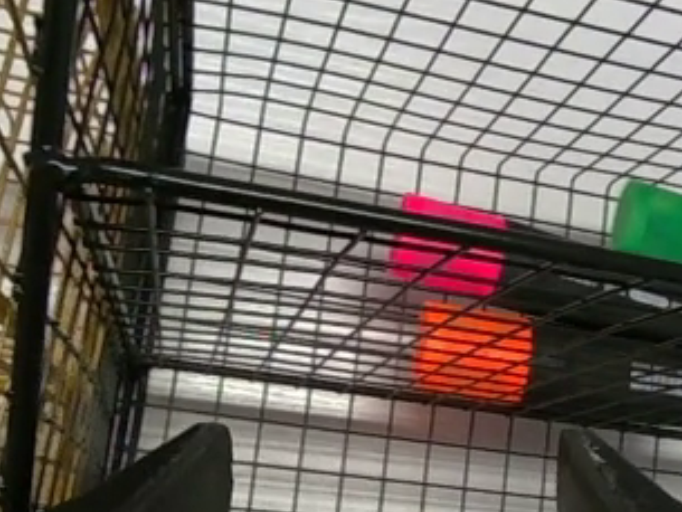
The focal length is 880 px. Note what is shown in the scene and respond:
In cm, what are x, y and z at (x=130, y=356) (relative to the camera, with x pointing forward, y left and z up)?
(26.2, 6.1, -3.0)

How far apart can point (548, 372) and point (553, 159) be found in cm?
9.5

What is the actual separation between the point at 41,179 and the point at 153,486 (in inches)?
1.56

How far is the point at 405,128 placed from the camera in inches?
12.44

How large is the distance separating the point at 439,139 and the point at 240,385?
11.1cm

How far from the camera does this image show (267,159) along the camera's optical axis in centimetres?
30.6

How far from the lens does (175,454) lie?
12.4 centimetres

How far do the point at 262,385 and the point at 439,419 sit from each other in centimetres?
6.2

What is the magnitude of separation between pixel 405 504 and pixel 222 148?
135 millimetres

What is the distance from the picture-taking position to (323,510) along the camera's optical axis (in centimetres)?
28.6

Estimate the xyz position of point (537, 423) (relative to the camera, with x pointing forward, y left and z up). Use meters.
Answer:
(0.305, -0.070, -0.060)

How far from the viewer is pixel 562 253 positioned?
0.375 ft

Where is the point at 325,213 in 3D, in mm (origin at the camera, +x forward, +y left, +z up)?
(111, 2, 5)

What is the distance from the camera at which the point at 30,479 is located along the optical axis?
116 mm

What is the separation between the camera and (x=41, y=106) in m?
0.10

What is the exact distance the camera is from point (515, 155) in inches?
12.52

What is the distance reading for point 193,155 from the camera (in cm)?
30.1
